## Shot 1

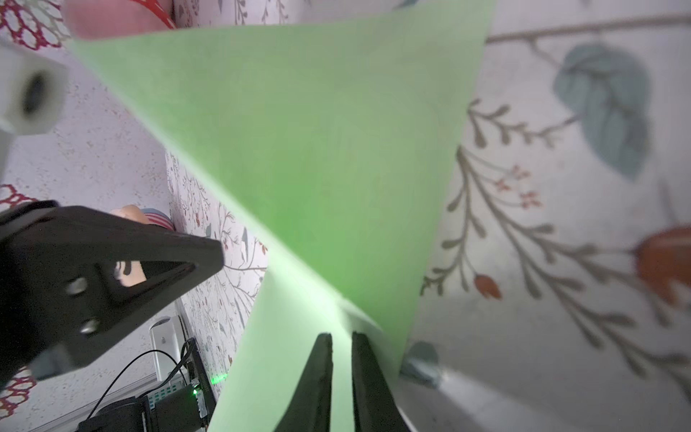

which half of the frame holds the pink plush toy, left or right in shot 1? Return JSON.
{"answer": "left"}
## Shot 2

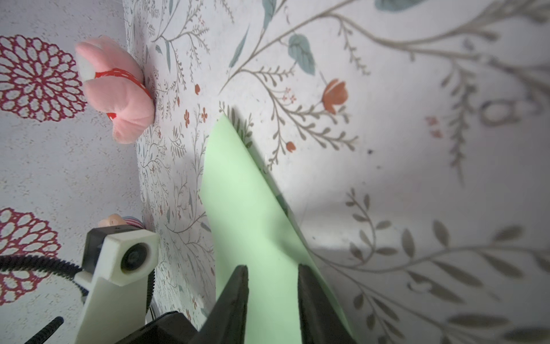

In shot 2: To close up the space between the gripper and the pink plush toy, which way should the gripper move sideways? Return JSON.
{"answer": "left"}
